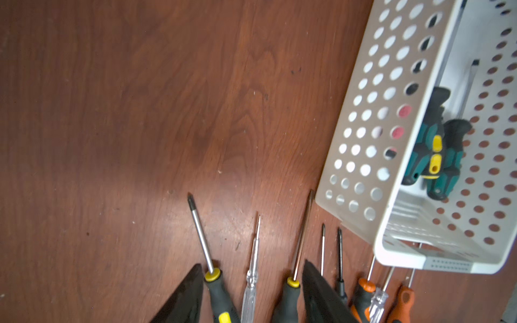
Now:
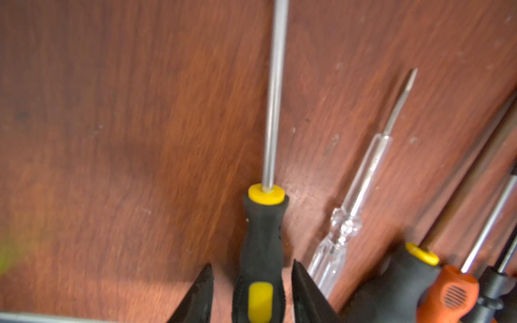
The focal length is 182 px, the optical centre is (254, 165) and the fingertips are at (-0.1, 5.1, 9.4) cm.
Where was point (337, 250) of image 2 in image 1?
[251, 291]
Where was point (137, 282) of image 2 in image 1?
out of view
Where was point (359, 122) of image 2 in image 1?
[247, 235]
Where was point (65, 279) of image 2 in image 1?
out of view
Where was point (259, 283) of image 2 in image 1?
[222, 314]
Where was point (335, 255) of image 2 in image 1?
[251, 294]
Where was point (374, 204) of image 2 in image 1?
[266, 264]
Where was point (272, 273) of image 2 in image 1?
[227, 307]
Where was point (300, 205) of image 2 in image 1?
[231, 273]
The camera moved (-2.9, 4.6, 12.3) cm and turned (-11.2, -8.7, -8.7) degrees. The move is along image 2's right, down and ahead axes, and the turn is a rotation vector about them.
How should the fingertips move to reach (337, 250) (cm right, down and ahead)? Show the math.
Match in image 1: (251, 291)
Lens distortion: small
With the camera's turn undone = (251, 291) rotated by (11.2, 8.7, 8.7) degrees = (263, 245)
Shift in x = 263 - 337 = -74 px
Pixels from centre = 263 - 254 = 9 px
Depth = (focal length * move right - pixels from centre * move ahead) / shift = (182 * (-2.9) - 9 * 12.3) / (-74) = (-527.8 - 110.7) / (-74) = -638.5 / (-74) = 8.6 cm
Right of the camera ~ 4.0 cm
Down from the camera ~ 3.8 cm
Offset = (right, down, depth) - fingertips = (4.0, 3.8, 8.6) - (-0.1, 5.1, 9.4) = (4.1, -1.3, -0.8) cm
Between the fingers? maybe
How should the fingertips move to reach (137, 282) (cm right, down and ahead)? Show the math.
Match in image 1: out of view, so can't triangulate
Depth by eye ~ 9.1 cm
Right of the camera ~ -5.9 cm
Down from the camera ~ 5.5 cm
Offset = (right, down, depth) - fingertips = (-5.9, 5.5, 9.1) - (-0.1, 5.1, 9.4) = (-5.8, 0.4, -0.3) cm
Between the fingers? no
